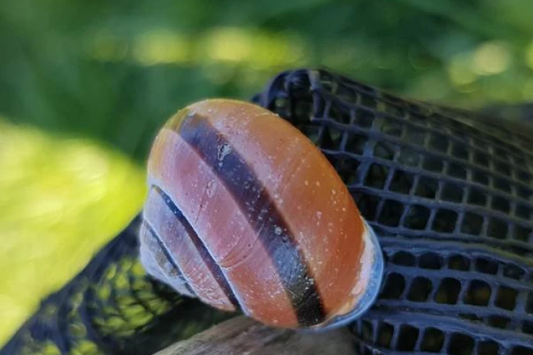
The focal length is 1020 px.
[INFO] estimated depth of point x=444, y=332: 8.3 centimeters
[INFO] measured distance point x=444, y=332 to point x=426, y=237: 0.8 centimeters
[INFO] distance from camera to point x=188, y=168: 7.9 centimeters
